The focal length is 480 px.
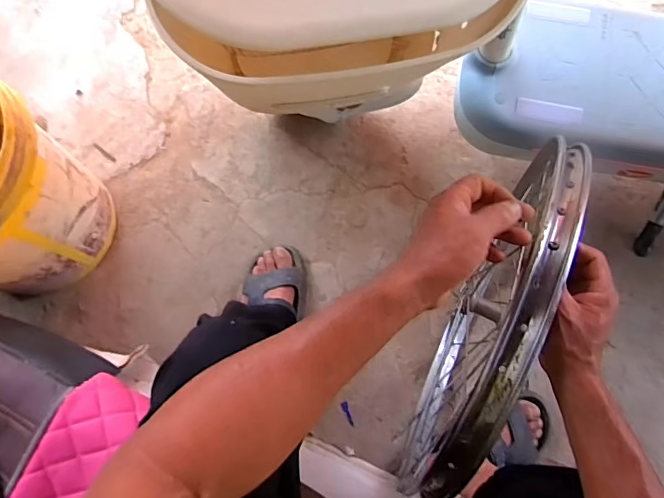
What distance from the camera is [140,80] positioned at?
1.05 meters

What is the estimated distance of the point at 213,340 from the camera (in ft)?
1.49

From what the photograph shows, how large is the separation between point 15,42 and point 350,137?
788 mm

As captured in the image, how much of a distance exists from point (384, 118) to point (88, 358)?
69.4cm

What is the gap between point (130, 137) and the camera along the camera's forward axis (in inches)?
40.42

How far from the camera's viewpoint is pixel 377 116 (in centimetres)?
101.4

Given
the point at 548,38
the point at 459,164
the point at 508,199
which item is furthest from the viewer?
the point at 459,164

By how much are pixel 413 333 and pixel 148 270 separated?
524 mm

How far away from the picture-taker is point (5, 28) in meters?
1.09

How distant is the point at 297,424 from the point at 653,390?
2.772ft

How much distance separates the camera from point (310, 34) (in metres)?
0.33

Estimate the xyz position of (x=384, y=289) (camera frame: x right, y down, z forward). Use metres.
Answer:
(0.043, 0.030, 0.379)

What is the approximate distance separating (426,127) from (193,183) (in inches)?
20.04

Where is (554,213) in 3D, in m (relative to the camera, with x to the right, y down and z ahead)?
(0.222, -0.036, 0.457)

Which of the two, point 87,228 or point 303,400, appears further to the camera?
point 87,228

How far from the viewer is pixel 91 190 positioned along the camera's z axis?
889 millimetres

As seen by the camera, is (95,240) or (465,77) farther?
(95,240)

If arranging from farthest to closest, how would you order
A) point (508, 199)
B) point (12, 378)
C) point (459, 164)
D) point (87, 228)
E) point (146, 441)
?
1. point (459, 164)
2. point (87, 228)
3. point (12, 378)
4. point (508, 199)
5. point (146, 441)

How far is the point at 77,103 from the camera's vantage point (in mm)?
1046

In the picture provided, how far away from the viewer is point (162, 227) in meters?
0.98

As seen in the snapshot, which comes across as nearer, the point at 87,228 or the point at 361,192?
the point at 87,228

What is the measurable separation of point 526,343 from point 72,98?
1044 mm

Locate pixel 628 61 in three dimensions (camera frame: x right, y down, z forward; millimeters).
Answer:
(469, -297, 694)
